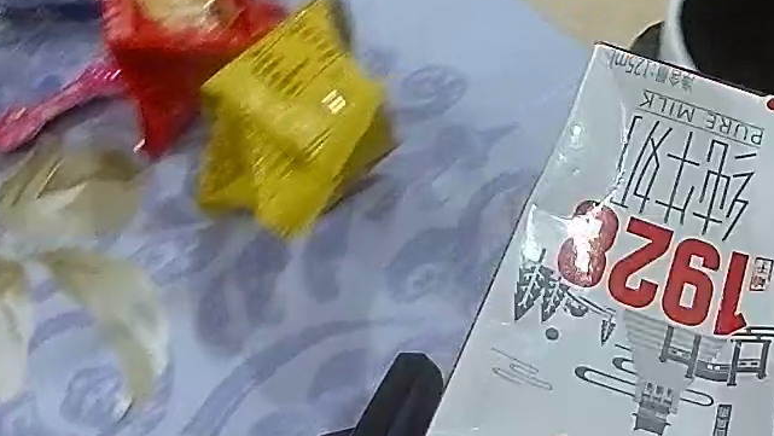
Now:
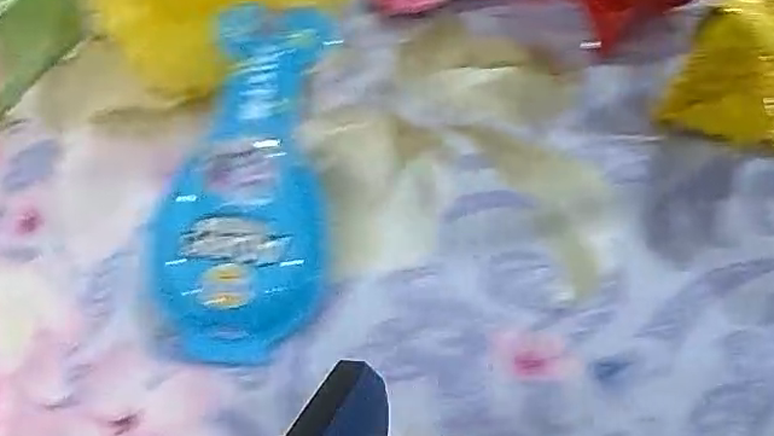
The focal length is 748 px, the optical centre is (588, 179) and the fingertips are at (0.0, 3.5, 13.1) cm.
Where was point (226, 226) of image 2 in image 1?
out of view
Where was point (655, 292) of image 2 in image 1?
[201, 385]
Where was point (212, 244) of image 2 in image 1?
out of view
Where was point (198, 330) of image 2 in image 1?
out of view
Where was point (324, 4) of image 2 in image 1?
out of view
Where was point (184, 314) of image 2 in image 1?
out of view
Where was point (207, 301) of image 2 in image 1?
out of view
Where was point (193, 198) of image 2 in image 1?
out of view
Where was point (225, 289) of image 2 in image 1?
out of view
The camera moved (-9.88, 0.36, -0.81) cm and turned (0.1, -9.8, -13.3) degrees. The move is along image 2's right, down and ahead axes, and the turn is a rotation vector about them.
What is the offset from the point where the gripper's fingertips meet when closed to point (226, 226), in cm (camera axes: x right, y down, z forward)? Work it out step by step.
Same point in image 1: out of view, so can't triangulate
Estimated depth ≈ 16.4 cm
Right of the camera ≈ -8.7 cm
Down from the camera ≈ 1.1 cm
From the fingertips = (right, down, depth) - fingertips = (-8.7, 1.1, 16.4) - (0.0, 3.5, 13.1) = (-8.7, -2.4, 3.3) cm
Between the fingers? no
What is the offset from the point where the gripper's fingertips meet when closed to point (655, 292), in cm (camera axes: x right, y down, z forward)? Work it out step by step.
Same point in image 1: (201, 385)
Lens distortion: too large to triangulate
Estimated depth ≈ 19.5 cm
Right of the camera = (x - centre x) × depth / focal length = (655 - 588) × 19.5 / 748 = 1.7 cm
Down from the camera = (y - centre y) × depth / focal length = (292 - 179) × 19.5 / 748 = 2.9 cm
From the fingertips = (right, down, depth) - fingertips = (1.7, 2.9, 19.5) - (0.0, 3.5, 13.1) = (1.7, -0.6, 6.4) cm
Between the fingers? no
